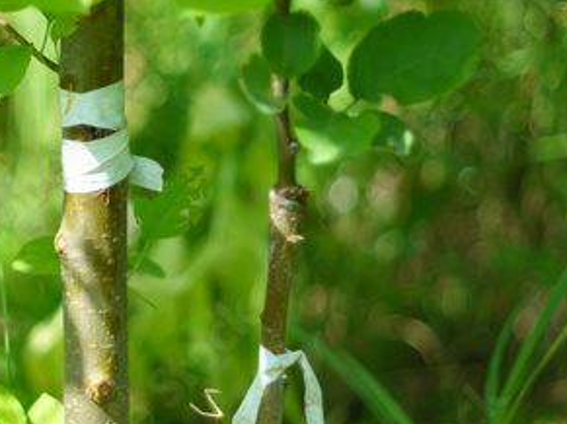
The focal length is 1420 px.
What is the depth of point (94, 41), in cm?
73.3
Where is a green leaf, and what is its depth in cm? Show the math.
Pixel: (414, 57)
Endpoints: (349, 78), (478, 35)
Size in pixels = √((478 − 349)² + (78 − 35)²) = 136 px
Actual size ≈ 6.4 cm
Distance = focal length × actual size ÷ size in pixels = 1420 × 6.4 ÷ 136 = 66.8 cm
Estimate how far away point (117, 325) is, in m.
0.774
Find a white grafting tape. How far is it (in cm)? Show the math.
Pixel: (104, 150)
Endpoints: (80, 94), (117, 181)
Size in pixels = √((117 − 80)² + (181 − 94)²) = 95 px
Actual size ≈ 5.0 cm
Distance = focal length × actual size ÷ size in pixels = 1420 × 5.0 ÷ 95 = 74.7 cm
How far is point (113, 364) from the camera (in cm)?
77.6
